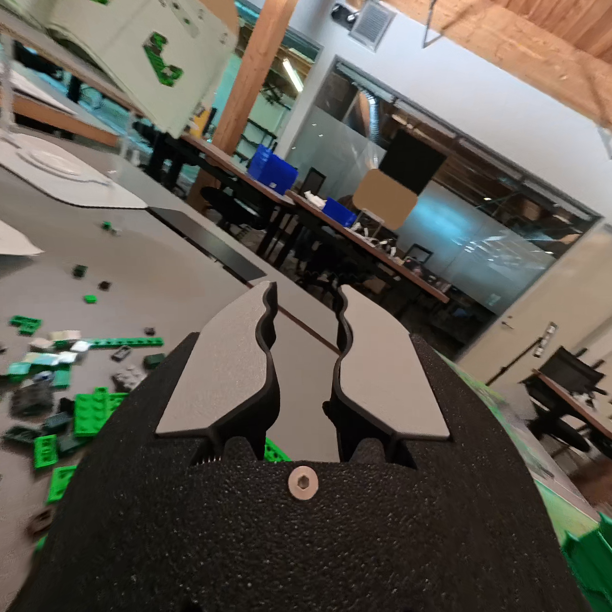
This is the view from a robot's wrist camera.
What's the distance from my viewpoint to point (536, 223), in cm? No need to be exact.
It's about 316 centimeters away.
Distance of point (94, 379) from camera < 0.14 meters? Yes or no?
no
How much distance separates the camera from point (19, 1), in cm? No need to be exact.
I'd estimate 30 centimeters.
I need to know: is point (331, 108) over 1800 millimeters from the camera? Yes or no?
yes
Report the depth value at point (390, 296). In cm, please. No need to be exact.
367 centimeters, roughly.
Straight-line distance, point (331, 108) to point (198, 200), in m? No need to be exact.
They're about 2.42 meters apart.
